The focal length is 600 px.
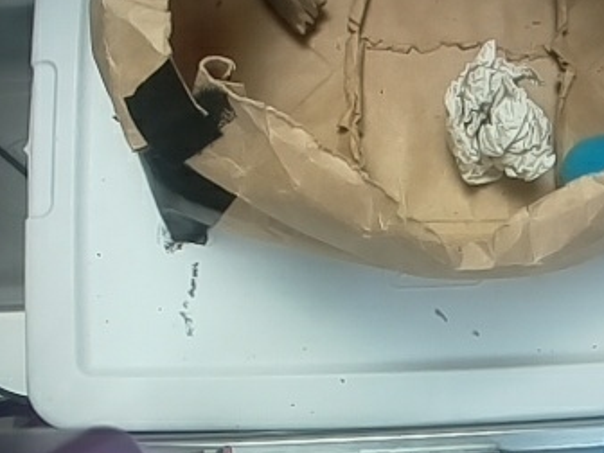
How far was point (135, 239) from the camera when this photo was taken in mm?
305

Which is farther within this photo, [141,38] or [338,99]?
[338,99]

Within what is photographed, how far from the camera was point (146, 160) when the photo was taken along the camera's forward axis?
205mm

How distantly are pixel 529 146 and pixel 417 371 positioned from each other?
116mm

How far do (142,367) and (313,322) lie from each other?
87mm

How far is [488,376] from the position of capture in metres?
0.272

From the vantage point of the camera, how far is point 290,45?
0.308m

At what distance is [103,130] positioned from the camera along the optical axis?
31.4 centimetres

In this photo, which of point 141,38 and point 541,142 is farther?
point 541,142

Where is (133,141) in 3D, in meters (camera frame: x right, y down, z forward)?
(-0.054, -0.027, 0.195)

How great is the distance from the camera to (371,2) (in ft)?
1.010

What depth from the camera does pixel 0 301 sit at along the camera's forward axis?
0.328m

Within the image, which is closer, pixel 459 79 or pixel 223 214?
pixel 223 214

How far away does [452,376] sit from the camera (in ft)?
0.901

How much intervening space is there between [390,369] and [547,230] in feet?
0.450

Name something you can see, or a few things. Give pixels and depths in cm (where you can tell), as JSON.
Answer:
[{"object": "ball", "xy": [601, 157]}, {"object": "wad", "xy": [495, 115], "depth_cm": 26.2}]

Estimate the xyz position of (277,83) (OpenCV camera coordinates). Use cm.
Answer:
(-1.3, -7.2, 30.5)
